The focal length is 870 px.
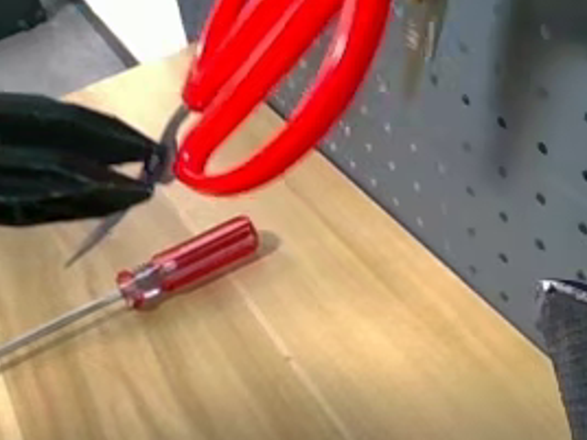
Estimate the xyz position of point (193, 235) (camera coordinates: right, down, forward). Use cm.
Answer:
(-6.1, 0.9, 52.1)

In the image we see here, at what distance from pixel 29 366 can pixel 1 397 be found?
23 mm

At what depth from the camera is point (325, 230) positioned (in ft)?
1.65

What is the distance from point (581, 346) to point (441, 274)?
36.2 centimetres

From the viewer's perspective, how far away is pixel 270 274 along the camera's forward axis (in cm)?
47.9

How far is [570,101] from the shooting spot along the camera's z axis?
32.2 centimetres

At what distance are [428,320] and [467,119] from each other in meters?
0.10

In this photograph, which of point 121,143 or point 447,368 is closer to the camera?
point 121,143

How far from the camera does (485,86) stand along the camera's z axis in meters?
0.36

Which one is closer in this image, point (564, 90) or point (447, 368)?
point (564, 90)

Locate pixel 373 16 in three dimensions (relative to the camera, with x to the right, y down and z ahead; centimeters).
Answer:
(1.7, -4.5, 20.0)

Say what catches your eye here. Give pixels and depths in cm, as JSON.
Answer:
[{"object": "slim screwdriver", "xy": [117, 294], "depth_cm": 47.6}]

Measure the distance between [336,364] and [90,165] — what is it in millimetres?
182

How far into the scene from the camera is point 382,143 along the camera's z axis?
48.8cm

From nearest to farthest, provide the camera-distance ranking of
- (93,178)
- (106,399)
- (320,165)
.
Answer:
(93,178) < (106,399) < (320,165)

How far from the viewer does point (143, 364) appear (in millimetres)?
437

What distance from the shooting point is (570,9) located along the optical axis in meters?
0.30

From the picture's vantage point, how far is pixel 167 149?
29.4 centimetres
